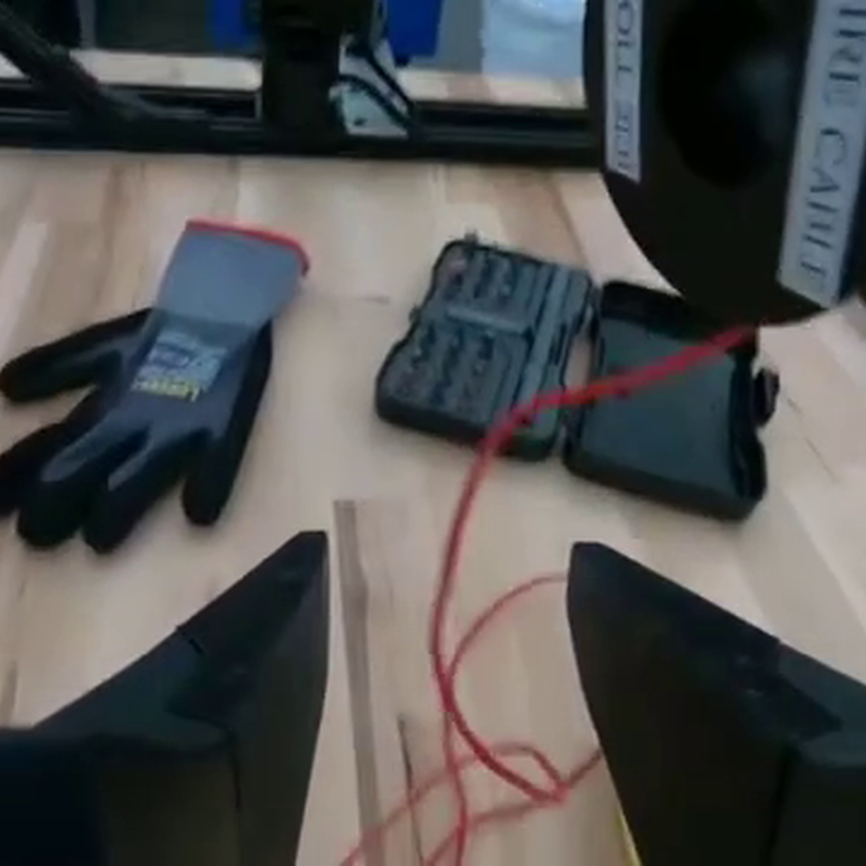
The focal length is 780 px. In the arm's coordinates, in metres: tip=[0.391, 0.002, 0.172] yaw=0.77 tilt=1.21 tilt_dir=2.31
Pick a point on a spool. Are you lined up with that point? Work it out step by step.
Spool: pixel (811, 133)
Spot straight below the gripper: below the image
Gap right in the image ~ 0.039 m
Gap up in the image ~ 0.027 m
Image right, in the arm's axes = (cos(yaw), sin(yaw)) = (cos(0.77), sin(0.77)) = (0.718, 0.696)
Image up, in the arm's axes = (-sin(yaw), cos(yaw)) = (-0.696, 0.718)
Move = gap right * image right + gap up * image up = 0.039 * (0.718, 0.696) + 0.027 * (-0.696, 0.718) = (0.009, 0.047) m
Target = tip + move = (0.391, 0.002) + (0.009, 0.047) = (0.400, 0.049) m
Length of the move = sqrt(0.009**2 + 0.047**2) = 0.048 m
Lined up (within 0.02 m)? 0.048 >= 0.02, so no
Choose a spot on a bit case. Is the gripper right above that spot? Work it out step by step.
Bit case: pixel (479, 342)
Spot straight below the gripper: below the image
Gap right in the image ~ 0.050 m
Gap up in the image ~ 0.269 m
Image right, in the arm's axes = (cos(yaw), sin(yaw)) = (cos(0.77), sin(0.77)) = (0.718, 0.696)
Image up, in the arm's axes = (-sin(yaw), cos(yaw)) = (-0.696, 0.718)
Move = gap right * image right + gap up * image up = 0.050 * (0.718, 0.696) + 0.269 * (-0.696, 0.718) = (-0.151, 0.228) m
Target = tip + move = (0.391, 0.002) + (-0.151, 0.228) = (0.240, 0.230) m
Length of the move = sqrt((-0.151)**2 + 0.228**2) = 0.273 m
Lined up (within 0.02 m)? 0.273 >= 0.02, so no
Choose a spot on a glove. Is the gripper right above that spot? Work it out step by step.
Glove: pixel (150, 395)
Spot straight below the gripper: below the image
Gap right in the image ~ -0.107 m
Gap up in the image ~ 0.214 m
Image right, in the arm's axes = (cos(yaw), sin(yaw)) = (cos(0.77), sin(0.77)) = (0.718, 0.696)
Image up, in the arm's axes = (-sin(yaw), cos(yaw)) = (-0.696, 0.718)
Move = gap right * image right + gap up * image up = -0.107 * (0.718, 0.696) + 0.214 * (-0.696, 0.718) = (-0.226, 0.079) m
Target = tip + move = (0.391, 0.002) + (-0.226, 0.079) = (0.165, 0.081) m
Length of the move = sqrt((-0.226)**2 + 0.079**2) = 0.239 m
Lined up (within 0.02 m)? 0.239 >= 0.02, so no
